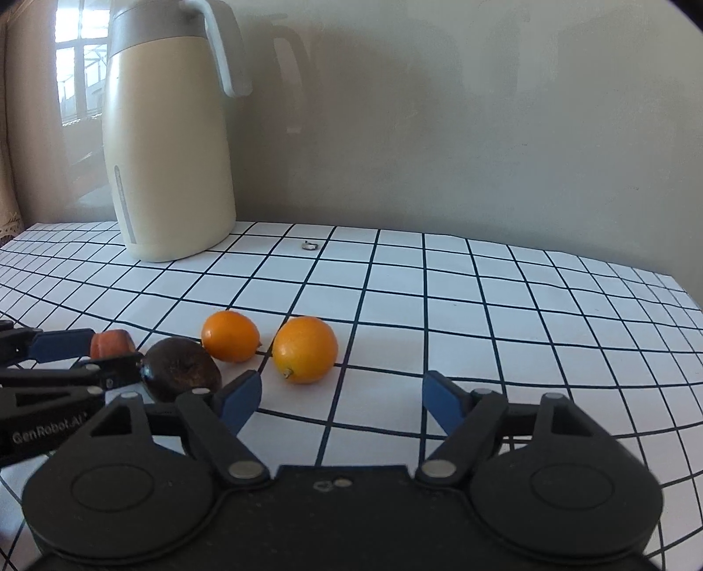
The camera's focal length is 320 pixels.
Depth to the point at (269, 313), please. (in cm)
22.8 cm
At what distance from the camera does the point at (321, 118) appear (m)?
0.311 m
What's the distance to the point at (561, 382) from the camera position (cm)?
16.9 cm
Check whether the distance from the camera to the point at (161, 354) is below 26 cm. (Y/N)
Y
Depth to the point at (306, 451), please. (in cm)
14.2 cm
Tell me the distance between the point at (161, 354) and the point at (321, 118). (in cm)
28.2 cm
